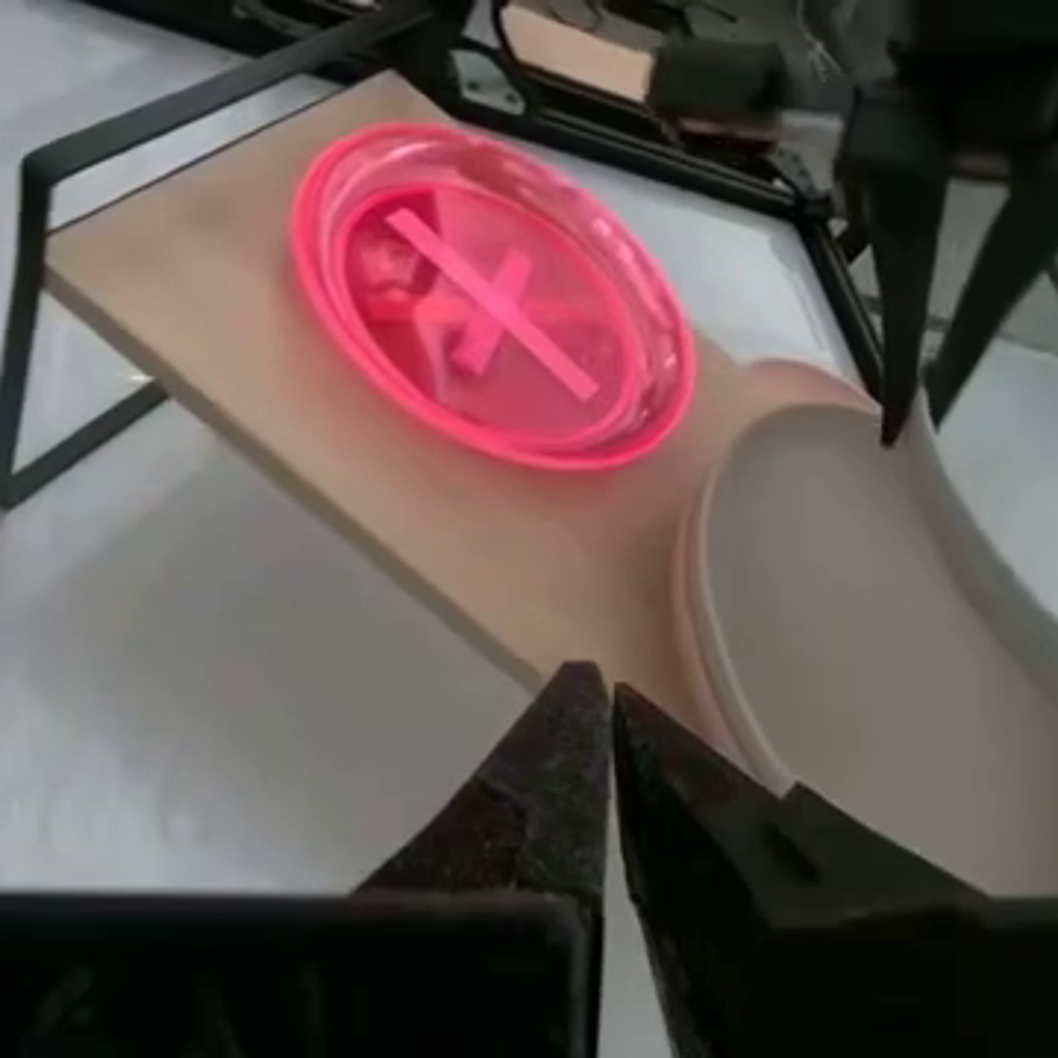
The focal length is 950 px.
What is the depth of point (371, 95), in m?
0.387
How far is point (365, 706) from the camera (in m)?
0.413
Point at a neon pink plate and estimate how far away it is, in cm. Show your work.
Pixel: (492, 298)
Edge pixels: (305, 175), (677, 422)
Apparent span = √((677 − 305)² + (422 − 175)²) = 447 px
True span ≈ 15.6 cm
Depth = focal length × true span / apparent span = 950 × 15.6 / 447 = 33.2 cm
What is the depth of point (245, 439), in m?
0.284
